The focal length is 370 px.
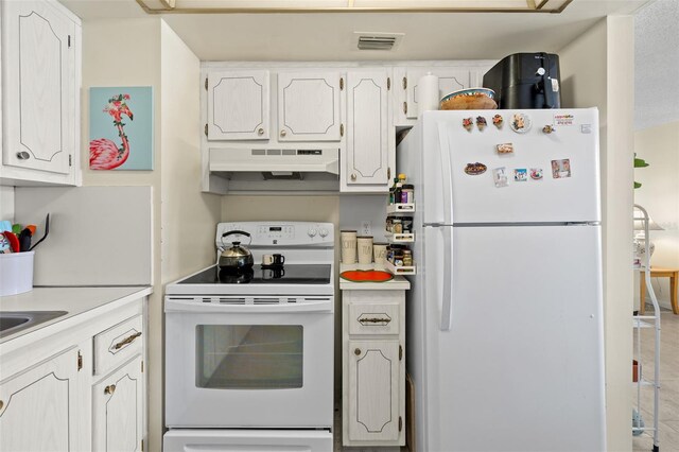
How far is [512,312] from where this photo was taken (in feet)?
5.13

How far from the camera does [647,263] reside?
2041 millimetres

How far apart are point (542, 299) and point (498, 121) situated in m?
0.77

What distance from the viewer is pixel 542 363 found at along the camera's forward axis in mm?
1558

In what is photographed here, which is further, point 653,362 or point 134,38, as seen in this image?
point 653,362

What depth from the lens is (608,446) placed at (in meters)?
1.76

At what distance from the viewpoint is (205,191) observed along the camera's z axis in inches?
84.7

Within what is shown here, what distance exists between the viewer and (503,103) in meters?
1.86

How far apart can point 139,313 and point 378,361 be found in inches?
44.0

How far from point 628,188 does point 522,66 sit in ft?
2.47

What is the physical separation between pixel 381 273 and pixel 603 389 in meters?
1.09

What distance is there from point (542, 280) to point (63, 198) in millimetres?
2122

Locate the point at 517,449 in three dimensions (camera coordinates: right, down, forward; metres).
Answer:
(0.74, 0.93, 1.55)

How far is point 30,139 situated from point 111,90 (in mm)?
435

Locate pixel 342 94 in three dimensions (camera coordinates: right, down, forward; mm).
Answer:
(16, -766, 2180)

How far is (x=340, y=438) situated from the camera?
2.09 meters

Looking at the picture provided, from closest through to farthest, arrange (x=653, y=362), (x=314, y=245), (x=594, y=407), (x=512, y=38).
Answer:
(x=594, y=407) < (x=512, y=38) < (x=314, y=245) < (x=653, y=362)

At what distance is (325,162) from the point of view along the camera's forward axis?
208 centimetres

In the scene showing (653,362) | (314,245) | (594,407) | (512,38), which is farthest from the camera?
(653,362)

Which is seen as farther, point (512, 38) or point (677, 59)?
point (677, 59)

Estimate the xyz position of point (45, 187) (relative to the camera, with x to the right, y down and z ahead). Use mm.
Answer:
(-1312, -173, 1661)

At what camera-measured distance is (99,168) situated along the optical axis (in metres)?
1.69
